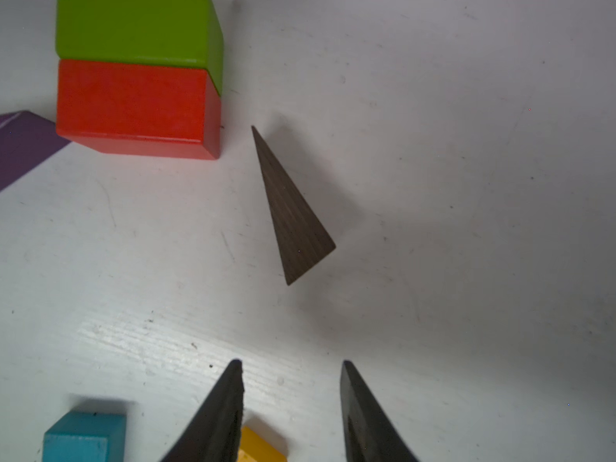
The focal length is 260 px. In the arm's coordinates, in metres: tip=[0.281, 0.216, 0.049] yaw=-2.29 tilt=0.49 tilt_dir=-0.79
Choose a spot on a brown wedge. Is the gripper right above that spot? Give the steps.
Brown wedge: pixel (292, 213)
Where the gripper would land: (283, 332)
Offset right in the picture ≈ 0.004 m
Offset up in the picture ≈ 0.056 m
Picture right, in the arm's axes = (cos(yaw), sin(yaw)) = (cos(-2.29), sin(-2.29)) = (-0.659, -0.752)
Picture up, in the arm's axes = (-sin(yaw), cos(yaw)) = (0.752, -0.659)
Move = offset right · picture right + offset up · picture up = 0.004 · (-0.659, -0.752) + 0.056 · (0.752, -0.659) = (0.039, -0.040) m
Goal = tip + move = (0.281, 0.216) + (0.039, -0.040) = (0.320, 0.176) m
Length of the move = √(0.039² + (-0.040)²) = 0.056 m
Lined up (within 0.02 m)? 0.056 ≥ 0.02, so no
